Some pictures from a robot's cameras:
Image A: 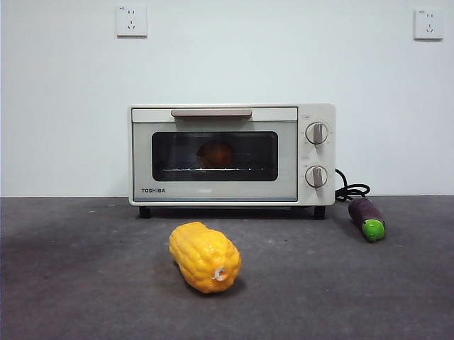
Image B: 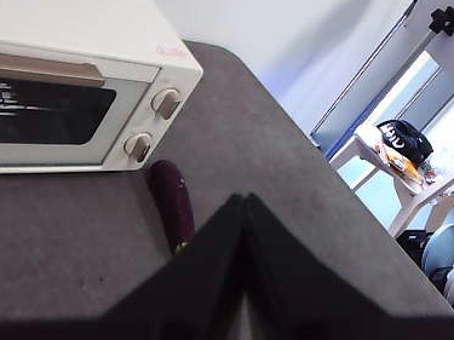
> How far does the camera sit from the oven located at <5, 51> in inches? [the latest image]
19.1 inches.
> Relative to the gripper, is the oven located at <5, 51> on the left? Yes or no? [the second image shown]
Yes.
